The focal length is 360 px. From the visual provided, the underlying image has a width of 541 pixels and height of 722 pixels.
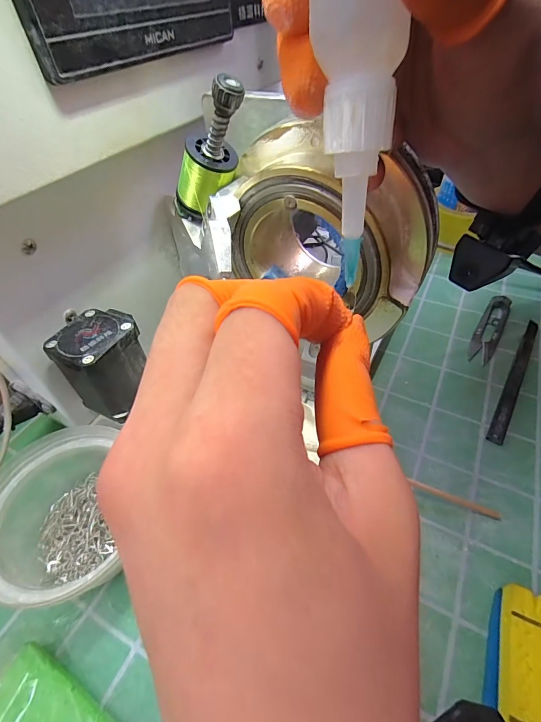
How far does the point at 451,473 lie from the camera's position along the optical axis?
258 millimetres

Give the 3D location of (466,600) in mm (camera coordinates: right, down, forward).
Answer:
(113, 138, 206)

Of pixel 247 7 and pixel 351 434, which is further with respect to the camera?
pixel 247 7

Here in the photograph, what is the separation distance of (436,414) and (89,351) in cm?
26.2

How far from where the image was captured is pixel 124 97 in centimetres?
18.2

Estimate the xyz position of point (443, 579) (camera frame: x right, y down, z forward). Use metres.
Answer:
(0.104, 0.131, 0.214)

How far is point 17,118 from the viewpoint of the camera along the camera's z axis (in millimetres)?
147

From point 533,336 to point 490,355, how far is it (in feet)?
0.176

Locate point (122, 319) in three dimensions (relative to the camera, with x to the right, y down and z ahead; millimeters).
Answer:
(-94, -26, 225)

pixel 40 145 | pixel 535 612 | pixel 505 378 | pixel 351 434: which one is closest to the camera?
pixel 351 434

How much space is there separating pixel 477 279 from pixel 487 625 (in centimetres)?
20.1

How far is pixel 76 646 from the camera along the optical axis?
200mm

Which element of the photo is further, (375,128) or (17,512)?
(17,512)

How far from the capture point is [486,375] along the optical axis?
317 mm

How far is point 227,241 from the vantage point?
6.60 inches

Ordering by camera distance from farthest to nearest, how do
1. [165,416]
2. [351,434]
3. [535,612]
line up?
1. [535,612]
2. [351,434]
3. [165,416]

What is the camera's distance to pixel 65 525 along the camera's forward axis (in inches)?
9.07

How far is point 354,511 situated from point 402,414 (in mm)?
228

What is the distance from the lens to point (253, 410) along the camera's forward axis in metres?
0.068

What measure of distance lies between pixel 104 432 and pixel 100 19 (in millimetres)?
219

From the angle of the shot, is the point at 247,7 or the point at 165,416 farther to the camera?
the point at 247,7

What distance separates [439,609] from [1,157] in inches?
12.19

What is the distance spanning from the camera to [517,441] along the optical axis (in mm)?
273
